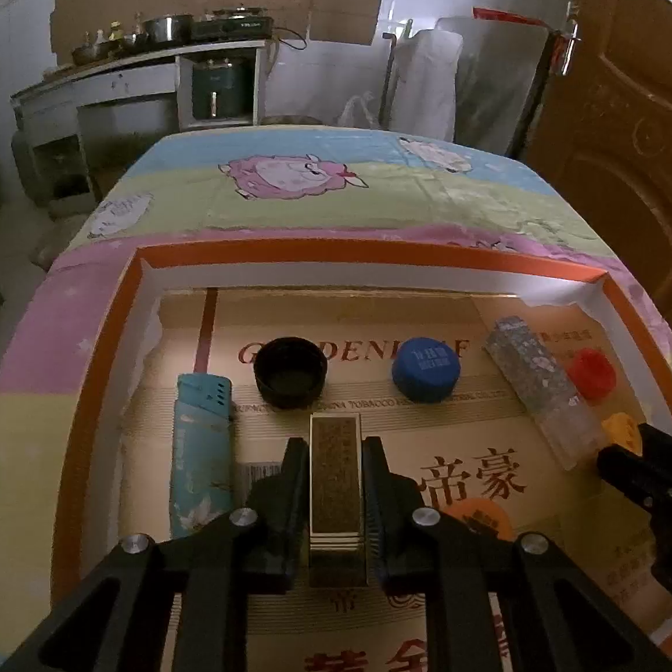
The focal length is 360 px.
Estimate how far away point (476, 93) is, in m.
1.131
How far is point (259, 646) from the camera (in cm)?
8.8
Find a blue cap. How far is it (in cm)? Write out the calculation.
Location: (427, 369)
Edge pixels: (393, 359), (456, 382)
Size in pixels = √((456 − 393)² + (382 − 359)²) = 67 px
Physical size ≈ 2.9 cm
Distance from the camera = focal length × physical size ÷ size in pixels = 360 × 2.9 ÷ 67 = 15.6 cm
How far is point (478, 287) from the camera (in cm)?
19.9
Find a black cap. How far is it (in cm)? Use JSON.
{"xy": [290, 372], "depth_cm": 14.8}
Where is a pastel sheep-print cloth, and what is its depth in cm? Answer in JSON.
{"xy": [295, 183], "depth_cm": 28.0}
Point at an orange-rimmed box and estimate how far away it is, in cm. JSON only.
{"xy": [97, 369], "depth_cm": 11.7}
